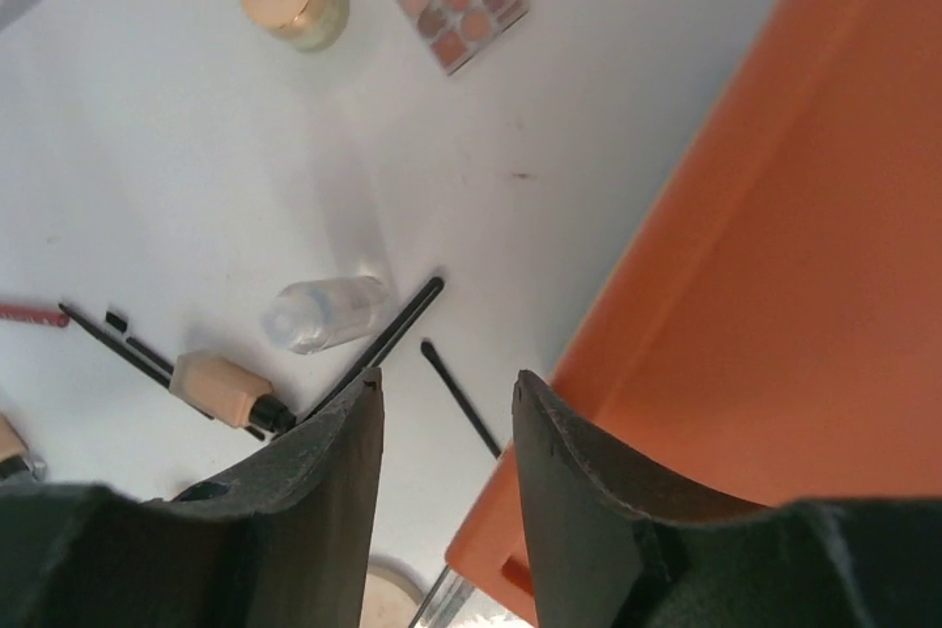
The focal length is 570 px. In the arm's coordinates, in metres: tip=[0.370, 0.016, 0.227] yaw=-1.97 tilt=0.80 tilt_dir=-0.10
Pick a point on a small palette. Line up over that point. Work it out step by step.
Small palette: at (459, 25)
Where the gripper would land: (551, 296)
Gap right in the image ≈ -0.062 m
Gap up in the image ≈ 0.169 m
Image right, in the arm's axes = (cos(yaw), sin(yaw)) = (cos(-1.97), sin(-1.97)) = (-0.389, -0.921)
Image up, in the arm's axes = (-sin(yaw), cos(yaw)) = (0.921, -0.389)
Move = gap right × image right + gap up × image up = -0.062 × (-0.389, -0.921) + 0.169 × (0.921, -0.389) = (0.180, -0.009) m
New position = tip + move = (0.370, 0.016) + (0.180, -0.009) = (0.550, 0.007) m
Distance to move = √(0.180² + (-0.009)²) = 0.180 m
Lined up before moving (within 0.02 m)? 0.180 ≥ 0.02, so no
